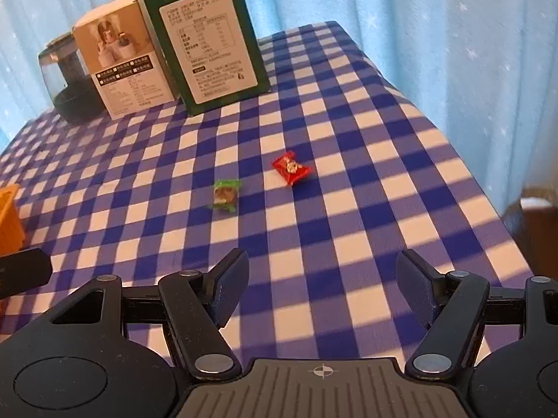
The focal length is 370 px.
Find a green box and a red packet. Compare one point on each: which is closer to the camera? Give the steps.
Green box: pixel (194, 10), depth ≈ 42.7 cm
Red packet: pixel (286, 162), depth ≈ 37.3 cm
Depths: 37.3 < 42.7
Closer: red packet
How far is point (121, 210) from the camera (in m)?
0.39
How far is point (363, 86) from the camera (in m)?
0.48
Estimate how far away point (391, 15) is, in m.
0.77
